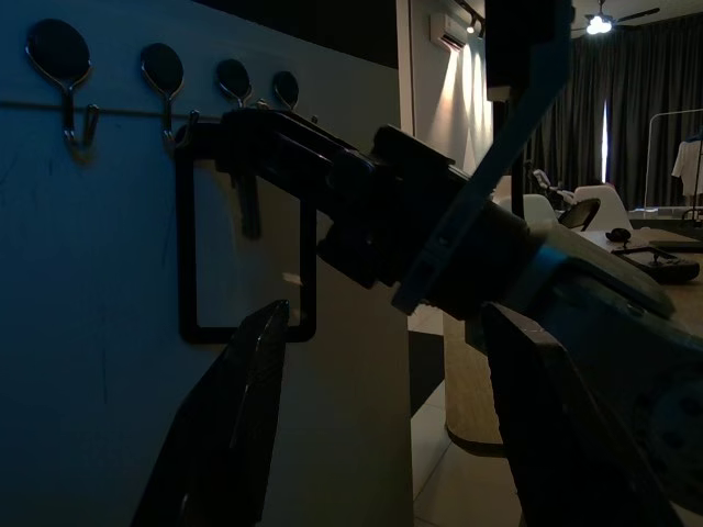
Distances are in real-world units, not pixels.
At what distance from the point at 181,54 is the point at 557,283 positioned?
0.192 metres

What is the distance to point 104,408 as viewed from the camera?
0.577 feet

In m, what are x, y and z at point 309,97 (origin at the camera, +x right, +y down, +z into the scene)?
(-0.029, -0.111, 0.286)

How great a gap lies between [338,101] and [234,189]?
12.8 centimetres

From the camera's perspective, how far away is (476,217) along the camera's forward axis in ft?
0.496

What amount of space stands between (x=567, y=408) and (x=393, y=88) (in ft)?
1.194

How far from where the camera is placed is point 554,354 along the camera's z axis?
82mm

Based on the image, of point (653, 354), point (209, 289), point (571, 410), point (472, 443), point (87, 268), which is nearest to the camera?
point (571, 410)

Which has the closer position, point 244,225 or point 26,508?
point 26,508

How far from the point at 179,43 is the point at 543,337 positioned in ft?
0.669

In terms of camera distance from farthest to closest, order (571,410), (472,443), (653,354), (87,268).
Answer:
(472,443)
(87,268)
(653,354)
(571,410)

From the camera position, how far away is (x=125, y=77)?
0.180 m

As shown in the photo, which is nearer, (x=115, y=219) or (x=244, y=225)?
(x=115, y=219)

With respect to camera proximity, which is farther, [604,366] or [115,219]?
[115,219]

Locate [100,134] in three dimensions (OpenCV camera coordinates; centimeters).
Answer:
(-10.0, -5.3, 17.2)

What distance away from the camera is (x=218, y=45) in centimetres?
22.2

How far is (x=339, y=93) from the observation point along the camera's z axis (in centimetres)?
31.8

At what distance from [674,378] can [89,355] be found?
210mm

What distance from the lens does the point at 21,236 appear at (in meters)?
0.150

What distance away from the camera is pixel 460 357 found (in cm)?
58.2

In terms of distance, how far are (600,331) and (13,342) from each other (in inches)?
7.85

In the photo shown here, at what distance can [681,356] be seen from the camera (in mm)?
139

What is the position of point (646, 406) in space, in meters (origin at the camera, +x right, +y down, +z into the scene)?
(0.097, 0.046, 0.145)
